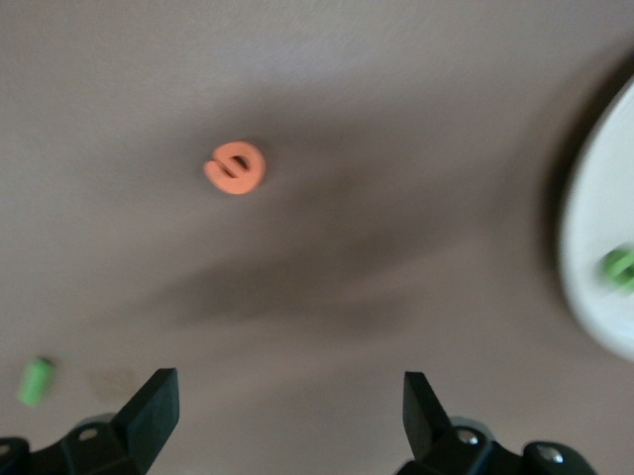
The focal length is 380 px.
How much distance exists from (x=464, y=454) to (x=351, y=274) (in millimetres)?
127

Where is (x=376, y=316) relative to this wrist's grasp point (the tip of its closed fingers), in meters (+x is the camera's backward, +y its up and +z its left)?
(-0.064, 0.014, -0.045)

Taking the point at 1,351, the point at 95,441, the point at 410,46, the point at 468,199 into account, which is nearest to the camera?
the point at 95,441

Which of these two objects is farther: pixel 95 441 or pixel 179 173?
pixel 179 173

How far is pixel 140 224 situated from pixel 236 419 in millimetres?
141

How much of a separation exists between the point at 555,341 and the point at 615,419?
0.278 ft

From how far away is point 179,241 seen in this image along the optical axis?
20.7 centimetres

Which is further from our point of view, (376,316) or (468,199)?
(376,316)

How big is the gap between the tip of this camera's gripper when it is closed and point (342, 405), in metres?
0.102

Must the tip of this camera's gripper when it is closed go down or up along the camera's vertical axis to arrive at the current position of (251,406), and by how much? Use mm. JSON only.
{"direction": "down", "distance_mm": 49}

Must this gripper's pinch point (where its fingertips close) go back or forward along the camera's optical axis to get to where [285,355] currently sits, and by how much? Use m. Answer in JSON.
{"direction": "forward", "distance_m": 0.071}

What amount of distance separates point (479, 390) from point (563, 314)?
7.1 cm

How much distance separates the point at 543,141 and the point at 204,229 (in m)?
0.182

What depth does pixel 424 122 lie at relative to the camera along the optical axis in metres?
0.190

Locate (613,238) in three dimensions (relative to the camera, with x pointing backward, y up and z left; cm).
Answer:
(-21.0, 0.0, -16.2)

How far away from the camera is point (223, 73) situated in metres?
0.179

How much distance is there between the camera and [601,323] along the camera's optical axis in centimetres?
21.2

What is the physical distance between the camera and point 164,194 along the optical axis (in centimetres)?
19.8

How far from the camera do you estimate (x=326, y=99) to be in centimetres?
18.5

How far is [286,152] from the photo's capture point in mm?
193

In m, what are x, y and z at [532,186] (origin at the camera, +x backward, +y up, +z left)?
(-0.202, 0.028, -0.113)

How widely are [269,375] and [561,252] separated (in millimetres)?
187

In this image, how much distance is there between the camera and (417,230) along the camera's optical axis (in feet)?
0.688

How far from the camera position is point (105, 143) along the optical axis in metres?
0.188

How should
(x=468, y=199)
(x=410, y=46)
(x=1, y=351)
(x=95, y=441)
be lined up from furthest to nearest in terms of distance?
(x=1, y=351) → (x=468, y=199) → (x=410, y=46) → (x=95, y=441)

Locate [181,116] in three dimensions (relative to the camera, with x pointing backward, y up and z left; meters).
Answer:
(-0.185, 0.060, 0.067)

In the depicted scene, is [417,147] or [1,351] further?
[1,351]
